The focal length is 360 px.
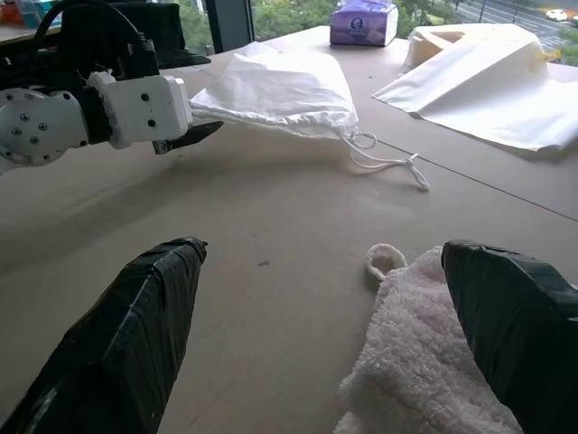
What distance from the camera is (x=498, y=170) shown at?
0.315m

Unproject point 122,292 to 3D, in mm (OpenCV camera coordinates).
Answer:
(-30, 14, 68)

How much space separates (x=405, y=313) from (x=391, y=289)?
0.071ft

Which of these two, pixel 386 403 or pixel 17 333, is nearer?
pixel 386 403

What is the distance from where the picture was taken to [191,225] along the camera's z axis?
0.308m

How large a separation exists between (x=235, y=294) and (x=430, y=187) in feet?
0.621

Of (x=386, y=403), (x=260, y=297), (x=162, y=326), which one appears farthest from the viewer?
(x=260, y=297)

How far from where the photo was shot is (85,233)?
0.316 m

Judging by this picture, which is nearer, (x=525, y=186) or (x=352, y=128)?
(x=525, y=186)

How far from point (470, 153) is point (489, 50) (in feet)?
0.663

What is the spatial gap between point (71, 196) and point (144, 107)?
0.145m

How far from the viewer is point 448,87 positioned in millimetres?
425

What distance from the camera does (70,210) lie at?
345 mm

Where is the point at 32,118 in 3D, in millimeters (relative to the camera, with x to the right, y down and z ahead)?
(-181, -72, 260)

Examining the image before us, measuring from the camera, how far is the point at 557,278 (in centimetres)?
7.0

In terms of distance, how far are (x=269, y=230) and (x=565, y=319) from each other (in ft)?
0.786

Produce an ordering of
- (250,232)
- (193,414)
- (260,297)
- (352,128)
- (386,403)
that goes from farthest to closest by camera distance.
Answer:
(352,128) > (250,232) > (260,297) > (193,414) > (386,403)

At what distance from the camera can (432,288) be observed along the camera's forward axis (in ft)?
0.582

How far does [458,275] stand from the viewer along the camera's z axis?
3.78 inches

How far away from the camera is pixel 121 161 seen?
0.405m

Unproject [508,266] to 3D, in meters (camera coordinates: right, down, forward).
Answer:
(0.049, 0.010, 0.076)

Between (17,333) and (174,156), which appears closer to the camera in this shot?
(17,333)

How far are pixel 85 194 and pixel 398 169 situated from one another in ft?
1.016
